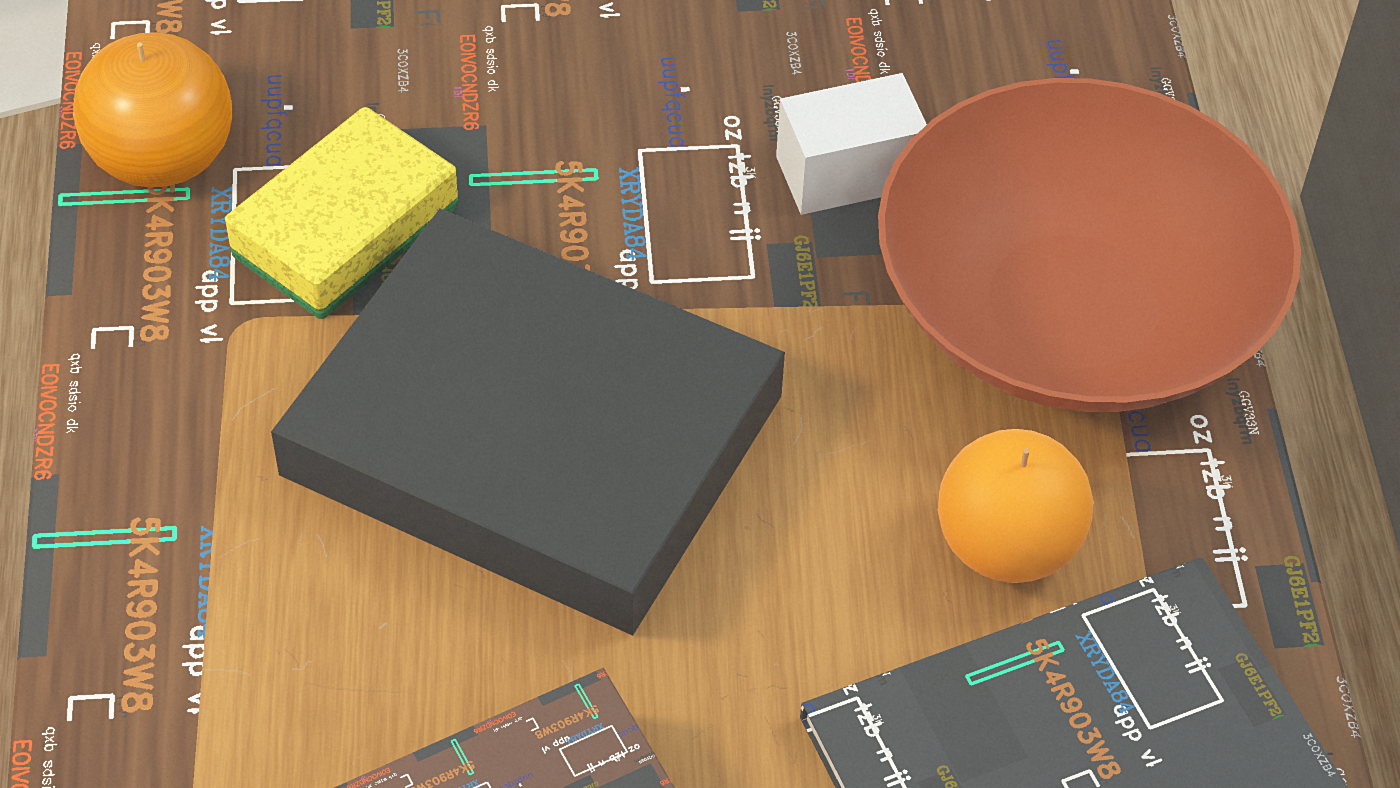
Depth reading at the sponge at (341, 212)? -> 4.1 ft
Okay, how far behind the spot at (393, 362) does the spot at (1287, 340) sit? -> 3.1 ft
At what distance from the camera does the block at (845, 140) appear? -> 4.1 ft
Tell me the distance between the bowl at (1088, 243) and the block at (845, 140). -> 0.4 ft
